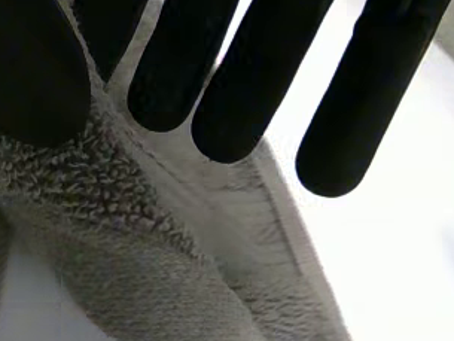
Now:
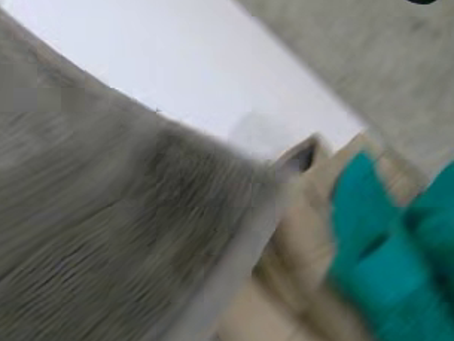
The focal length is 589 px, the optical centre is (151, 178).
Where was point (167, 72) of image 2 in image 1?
[441, 152]
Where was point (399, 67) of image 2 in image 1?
out of view
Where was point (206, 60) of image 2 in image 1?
out of view
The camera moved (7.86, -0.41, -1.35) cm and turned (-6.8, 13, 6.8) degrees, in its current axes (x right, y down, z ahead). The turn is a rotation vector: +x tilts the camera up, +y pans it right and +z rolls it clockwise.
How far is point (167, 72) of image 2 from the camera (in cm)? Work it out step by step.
In image 1: (441, 152)
Lens distortion: small
Without the rotation = (441, 152) rotated by (6.8, -13, -6.8) degrees = (284, 61)
Shift in x = 284 − 167 = 117 px
Pixels from centre = 284 − 151 = 133 px
Depth = (focal length × move right − pixels from centre × move ahead) ÷ shift = (589 × 7.86 − 133 × (-1.35)) ÷ 117 = (4629.54 − (-179.55)) ÷ 117 = 4809.09 ÷ 117 = 41.1 cm
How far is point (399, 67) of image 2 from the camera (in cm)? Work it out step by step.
In image 1: out of view, so can't triangulate
Depth by eye ≈ 58.9 cm
